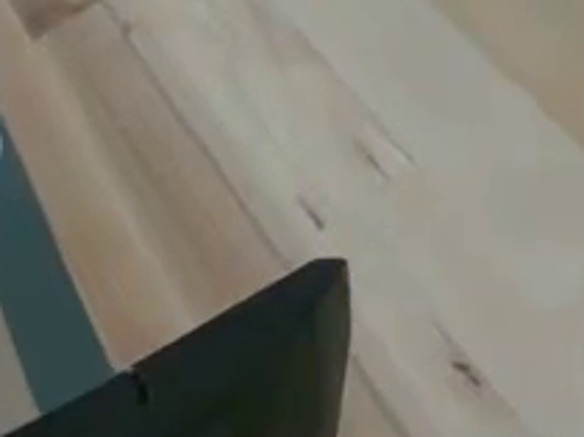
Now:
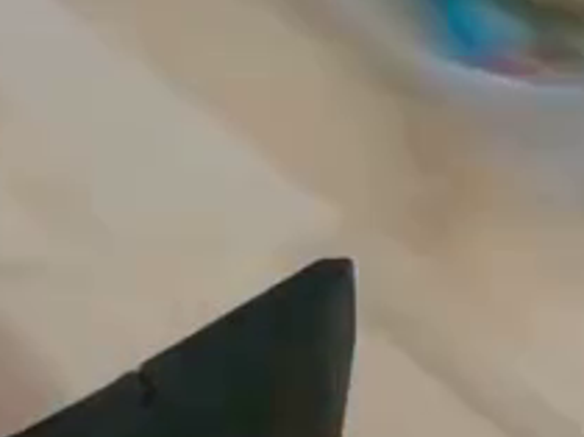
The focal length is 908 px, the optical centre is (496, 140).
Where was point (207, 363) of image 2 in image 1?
on the gripper
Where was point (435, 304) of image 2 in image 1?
out of view
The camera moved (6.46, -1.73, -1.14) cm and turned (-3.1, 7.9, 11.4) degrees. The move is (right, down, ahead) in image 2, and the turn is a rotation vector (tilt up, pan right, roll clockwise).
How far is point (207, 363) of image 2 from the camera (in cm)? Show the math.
Same point in image 1: it moves with the camera, so can't triangulate
Depth by eye ≈ 7.6 cm
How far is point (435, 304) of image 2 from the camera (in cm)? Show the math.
Same point in image 1: out of view, so can't triangulate
Depth by eye ≈ 26.8 cm
